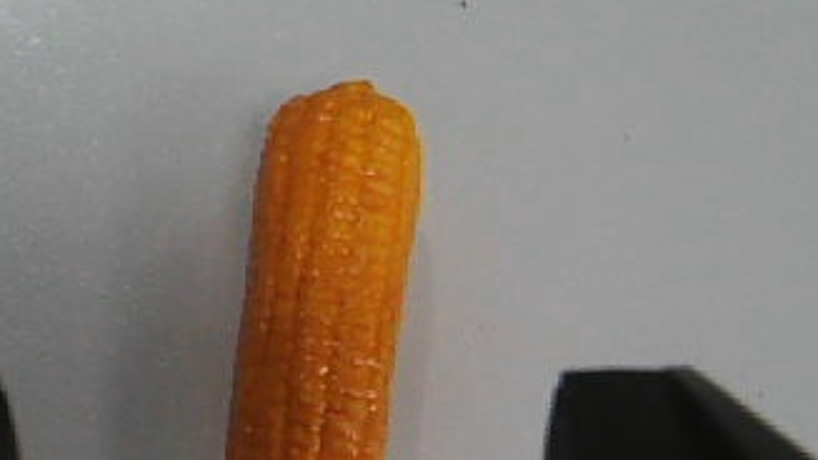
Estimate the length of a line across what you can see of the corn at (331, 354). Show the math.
Actual span ≈ 3.8 cm
Opposite edges: (241, 344), (392, 361)
Apparent span = √((392 − 241)² + (361 − 344)²) = 152 px
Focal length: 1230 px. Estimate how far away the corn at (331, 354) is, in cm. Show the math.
Depth = focal length × actual span / apparent span = 1230 × 3.8 / 152 = 30.8 cm
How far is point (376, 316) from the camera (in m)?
0.304
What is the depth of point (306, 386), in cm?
29.5
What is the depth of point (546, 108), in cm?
37.5
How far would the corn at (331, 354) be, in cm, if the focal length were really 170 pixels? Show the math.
Depth = focal length × actual span / apparent span = 170 × 3.8 / 152 = 4.2 cm
